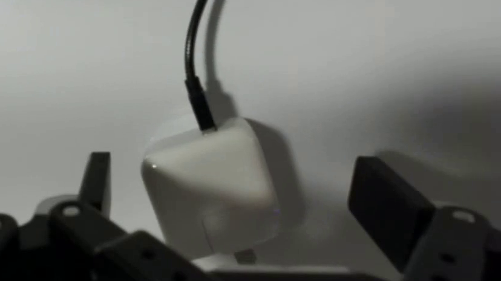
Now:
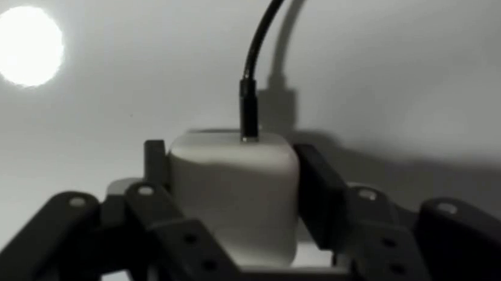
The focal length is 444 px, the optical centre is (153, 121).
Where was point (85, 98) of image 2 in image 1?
out of view
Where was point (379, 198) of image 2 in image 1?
on the gripper
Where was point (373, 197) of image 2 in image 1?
on the gripper
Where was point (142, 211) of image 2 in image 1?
on the gripper
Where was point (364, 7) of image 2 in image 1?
out of view
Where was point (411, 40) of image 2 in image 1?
out of view
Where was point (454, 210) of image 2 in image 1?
on the gripper
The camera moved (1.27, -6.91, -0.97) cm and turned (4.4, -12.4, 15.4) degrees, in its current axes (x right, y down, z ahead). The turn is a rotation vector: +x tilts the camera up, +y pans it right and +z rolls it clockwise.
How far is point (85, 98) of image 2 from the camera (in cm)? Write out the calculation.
In image 1: out of view, so can't triangulate
Estimated depth ≈ 19.2 cm
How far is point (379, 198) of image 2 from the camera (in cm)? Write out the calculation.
In image 1: it moves with the camera, so can't triangulate
Estimated depth ≈ 12.4 cm
